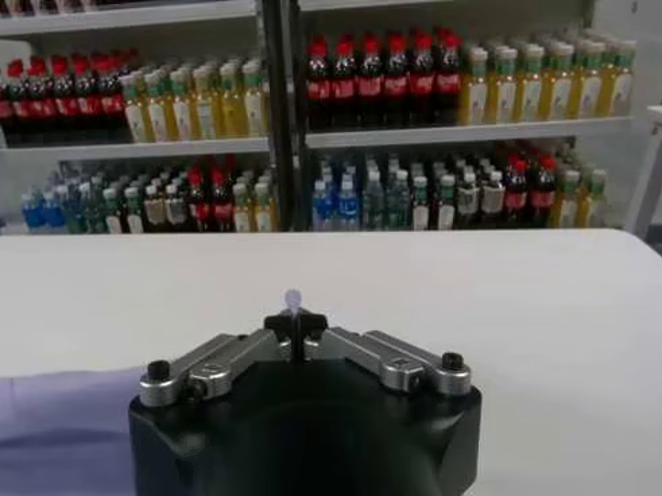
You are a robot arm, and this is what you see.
Question: How much farther off is the spot at [15, 205] than the spot at [544, 132], in m? No need to be exact.
Answer: 0.2 metres

Question: Depth of the spot at [236, 309] from the viewer, in m? No need to be exact.
Answer: 0.4 metres

Question: Which is nearest the camera out of the spot at [112, 321] and the spot at [16, 190]?
Answer: The spot at [112, 321]

Question: Find the distance between the spot at [503, 23] and the camera. Give it in m. No need to be exact.
Answer: 1.4 metres

Question: Estimate the camera's range to the spot at [138, 41]. Give it in m. No need to be exact.
Answer: 1.5 metres

